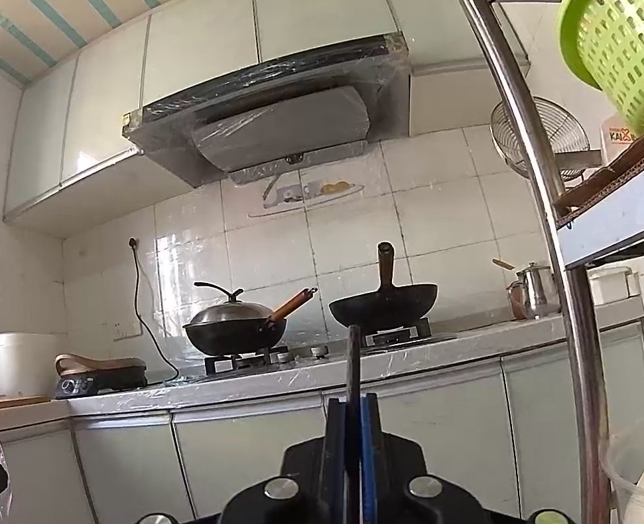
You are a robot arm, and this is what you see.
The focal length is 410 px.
What's the camera depth reading for pixel (x=182, y=129)? Reply in plain English.
Around 1.25 meters.
Give the 3D distance separating pixel (x=576, y=487) and pixel (x=240, y=166). Reply in plain English.
I'd say 1.54 meters.
Estimate depth: pixel (x=500, y=40). Reply in plain English.
That's 0.42 meters.
What distance separates pixel (x=491, y=305) from the camera? Reply in plain English.
That's 1.34 meters.
